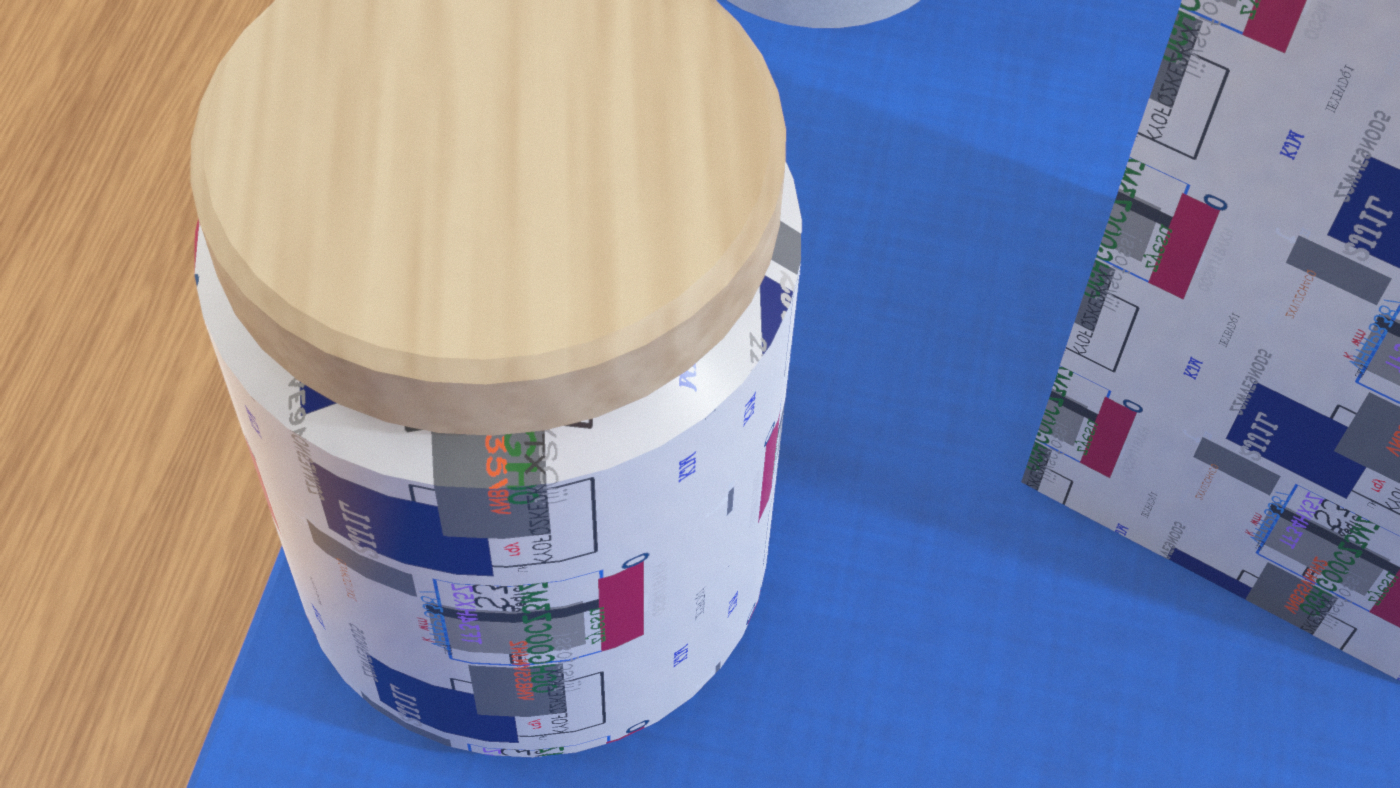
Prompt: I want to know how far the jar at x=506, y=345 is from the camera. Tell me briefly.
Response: 8.3 inches, roughly.

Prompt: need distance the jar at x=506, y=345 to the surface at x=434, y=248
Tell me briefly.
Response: ~0.6 inches

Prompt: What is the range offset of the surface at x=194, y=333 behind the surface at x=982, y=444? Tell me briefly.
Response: Roughly 34.8 inches.

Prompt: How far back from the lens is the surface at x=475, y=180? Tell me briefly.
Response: Roughly 8.8 inches.

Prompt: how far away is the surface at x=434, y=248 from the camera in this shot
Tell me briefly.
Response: The depth is 8.6 inches.

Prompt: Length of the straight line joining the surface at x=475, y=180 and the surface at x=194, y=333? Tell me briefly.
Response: Estimated: 40.9 inches.

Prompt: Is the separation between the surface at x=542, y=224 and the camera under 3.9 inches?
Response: Nope.

